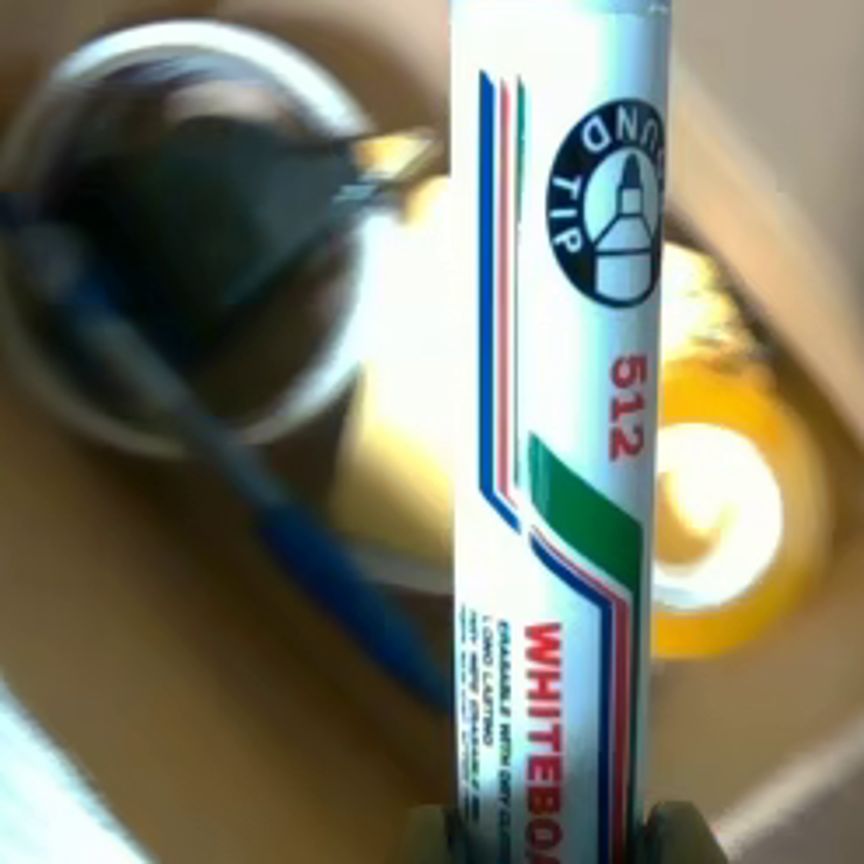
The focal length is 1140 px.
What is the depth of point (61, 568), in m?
0.214
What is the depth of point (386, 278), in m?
0.250
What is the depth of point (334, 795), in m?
0.241
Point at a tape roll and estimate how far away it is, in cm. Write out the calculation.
Location: (743, 505)
Endpoints: (739, 644), (748, 371)
Apparent size = sqrt((748 - 739)**2 + (644 - 371)**2) = 273 px
Physical size ~ 5.6 cm
Distance = focal length * physical size / apparent size = 1140 * 5.6 / 273 = 23.4 cm
